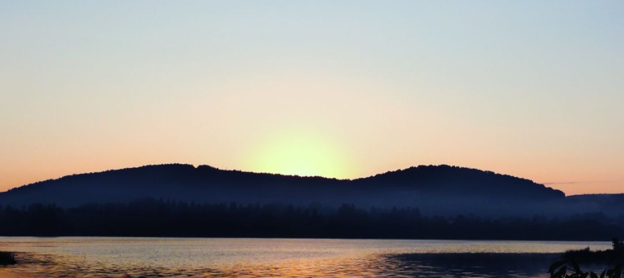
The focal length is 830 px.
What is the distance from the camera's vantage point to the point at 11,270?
54.7 metres

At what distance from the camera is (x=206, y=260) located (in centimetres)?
7625

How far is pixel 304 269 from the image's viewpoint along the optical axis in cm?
6195

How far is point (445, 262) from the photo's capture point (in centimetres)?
7348

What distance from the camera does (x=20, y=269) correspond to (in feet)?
186

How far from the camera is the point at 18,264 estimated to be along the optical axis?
63033mm

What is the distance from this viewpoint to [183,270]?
191ft

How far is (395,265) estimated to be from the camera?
6745 cm
